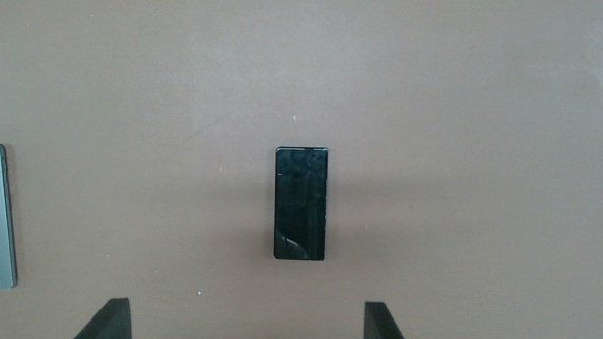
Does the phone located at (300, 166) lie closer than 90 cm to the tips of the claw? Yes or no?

Yes.

